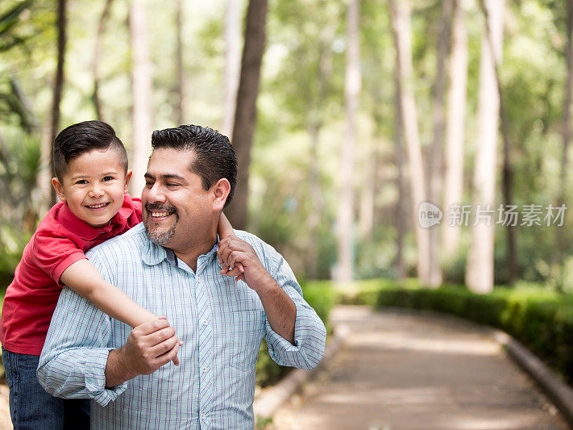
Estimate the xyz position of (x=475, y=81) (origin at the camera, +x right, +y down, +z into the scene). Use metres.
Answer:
(10.08, -7.15, 38.95)

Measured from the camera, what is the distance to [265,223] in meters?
45.2

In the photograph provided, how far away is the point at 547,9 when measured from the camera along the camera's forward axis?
3029cm

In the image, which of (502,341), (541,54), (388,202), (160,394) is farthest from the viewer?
(388,202)

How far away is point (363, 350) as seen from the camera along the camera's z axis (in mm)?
15098

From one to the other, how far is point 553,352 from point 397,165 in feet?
75.0

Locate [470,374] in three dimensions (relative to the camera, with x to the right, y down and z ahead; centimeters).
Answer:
(294, 255, 1163)

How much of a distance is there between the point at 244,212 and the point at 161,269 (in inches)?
245

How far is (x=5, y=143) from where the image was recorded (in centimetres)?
754

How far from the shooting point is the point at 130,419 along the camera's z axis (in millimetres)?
2511

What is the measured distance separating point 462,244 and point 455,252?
6.73ft

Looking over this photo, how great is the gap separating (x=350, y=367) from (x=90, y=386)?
10614 millimetres

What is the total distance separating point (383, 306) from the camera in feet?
99.9

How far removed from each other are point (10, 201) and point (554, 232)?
2592cm

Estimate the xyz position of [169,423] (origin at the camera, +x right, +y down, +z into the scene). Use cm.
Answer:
(-40, 72, 250)

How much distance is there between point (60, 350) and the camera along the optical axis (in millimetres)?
2334

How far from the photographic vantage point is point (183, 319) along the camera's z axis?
8.34 ft

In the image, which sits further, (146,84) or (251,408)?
(146,84)

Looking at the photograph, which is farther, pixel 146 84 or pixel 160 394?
pixel 146 84

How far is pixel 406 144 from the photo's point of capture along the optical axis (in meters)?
29.8

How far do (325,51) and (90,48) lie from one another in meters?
12.1

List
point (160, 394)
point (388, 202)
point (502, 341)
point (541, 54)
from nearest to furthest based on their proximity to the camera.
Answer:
point (160, 394), point (502, 341), point (541, 54), point (388, 202)
